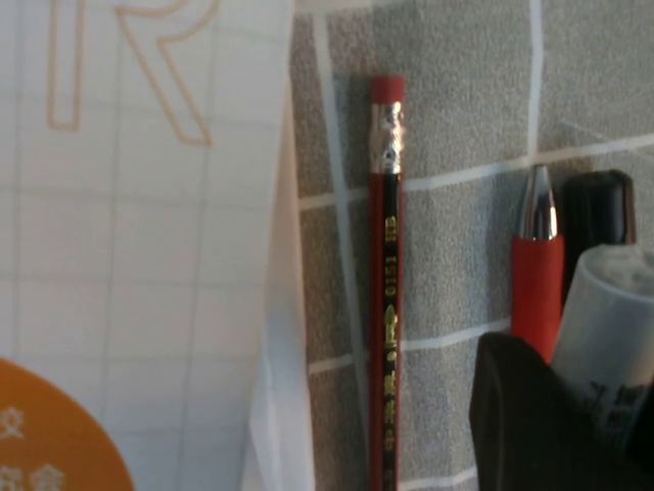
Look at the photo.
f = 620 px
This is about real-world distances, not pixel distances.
Let me check the distance from the spot at (394, 18) to the spot at (585, 180). Round it. Answer in a sentence.
The actual distance between the spot at (394, 18) and the spot at (585, 180) is close to 2 inches.
Let me check the distance from the spot at (559, 221) to the spot at (370, 146). Round it. Answer in a sentence.
The actual distance between the spot at (559, 221) and the spot at (370, 146) is close to 2 inches.
Let me check the distance from the spot at (310, 400) to the spot at (535, 386). Round it. Answer in a sentence.
The actual distance between the spot at (310, 400) and the spot at (535, 386) is close to 3 inches.
is the spot at (310, 400) closer than 3.5 inches to the camera
Reply YES or NO.
NO
